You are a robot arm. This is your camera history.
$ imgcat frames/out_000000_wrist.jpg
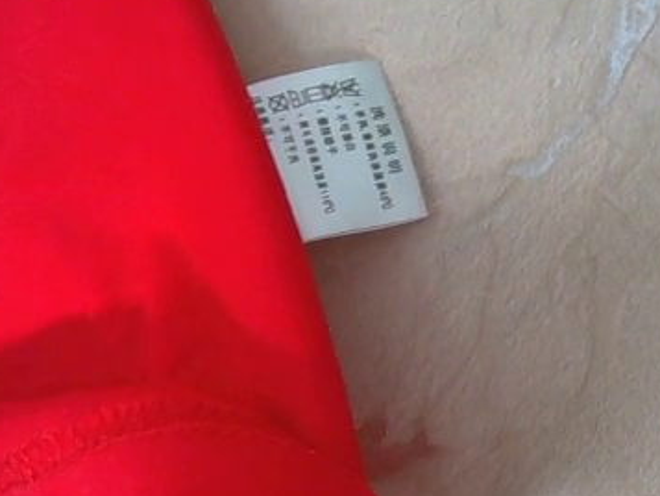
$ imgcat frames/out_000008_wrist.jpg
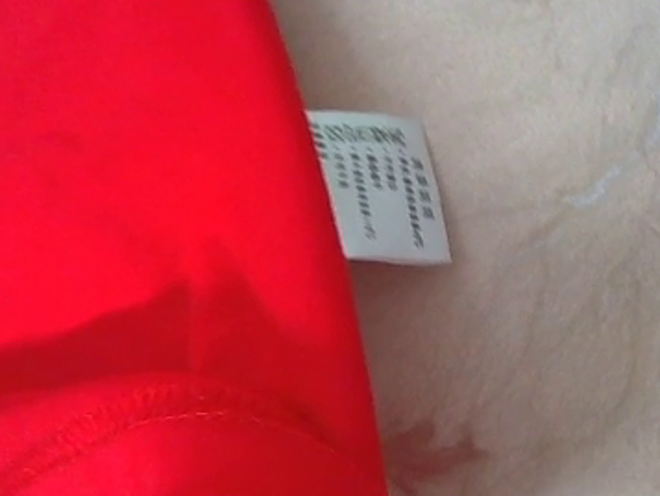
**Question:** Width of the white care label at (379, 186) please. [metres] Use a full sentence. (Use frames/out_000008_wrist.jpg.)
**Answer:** The white care label at (379, 186) measures 0.021m across.

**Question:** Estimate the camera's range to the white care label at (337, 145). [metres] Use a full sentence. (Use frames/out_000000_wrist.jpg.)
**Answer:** Measured from the camera, the white care label at (337, 145) is 0.132m away.

